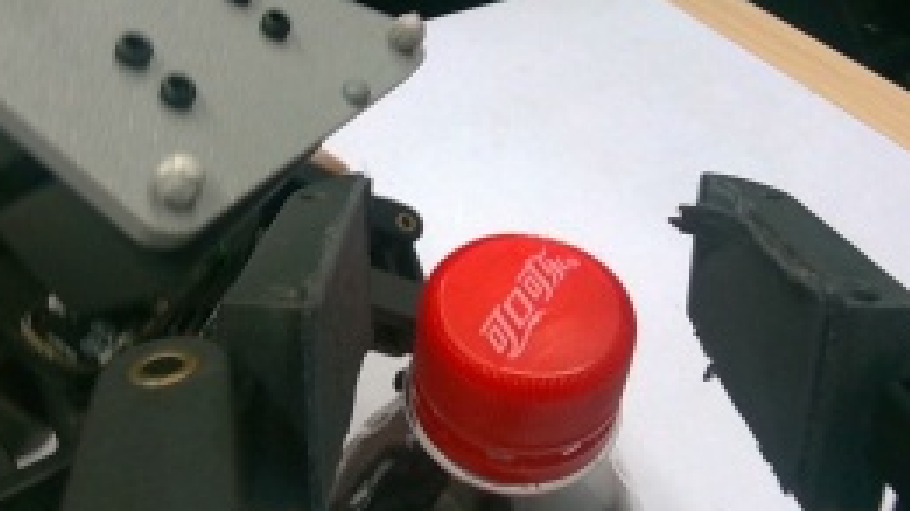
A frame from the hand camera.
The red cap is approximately 3 cm in width.
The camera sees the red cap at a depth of 11 cm.
